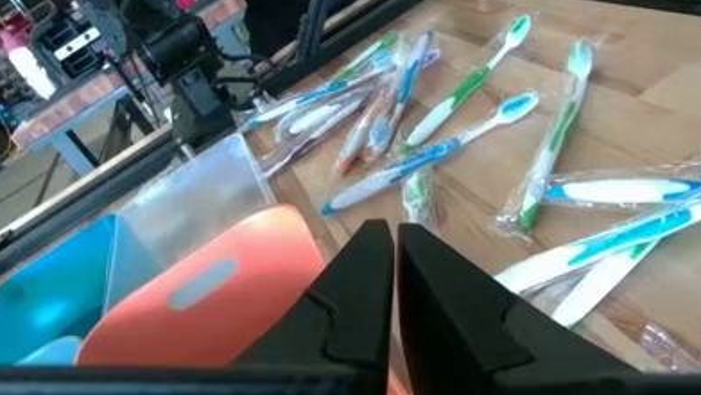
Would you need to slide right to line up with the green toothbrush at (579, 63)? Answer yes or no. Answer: yes
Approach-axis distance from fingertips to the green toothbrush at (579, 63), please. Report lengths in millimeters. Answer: 342 mm
